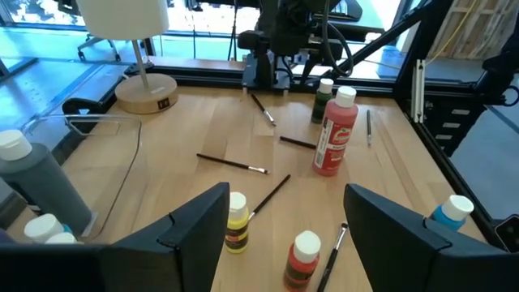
[INFO] hand move to the small blue paint bottle at [451, 213]: 0.227 m right / 0.132 m down / 0.183 m forward
[INFO] L/R of the red bottle at [341, 110] w.r.t. gripper: right
[INFO] jaw tips to the red bottle at [341, 110] forward along the tool axis: 0.298 m
[INFO] L/R of the yellow bottle at [237, 235] w.r.t. gripper: left
[INFO] end effector move to the cap at [306, 244] (L/R, U/D, F/B): 0.036 m right / 0.131 m down / 0.125 m forward
